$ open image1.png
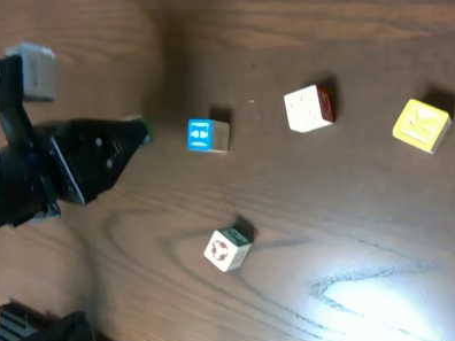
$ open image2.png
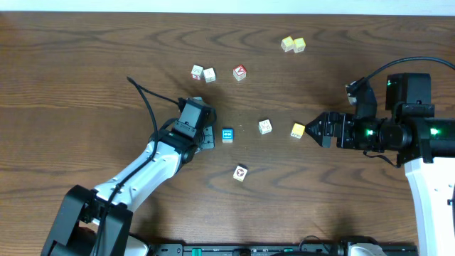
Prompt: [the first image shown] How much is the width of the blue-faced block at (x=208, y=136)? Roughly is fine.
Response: roughly 4 centimeters

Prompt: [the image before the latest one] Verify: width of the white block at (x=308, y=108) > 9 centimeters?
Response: no

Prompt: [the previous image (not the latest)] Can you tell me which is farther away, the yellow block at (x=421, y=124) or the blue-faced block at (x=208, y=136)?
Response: the blue-faced block

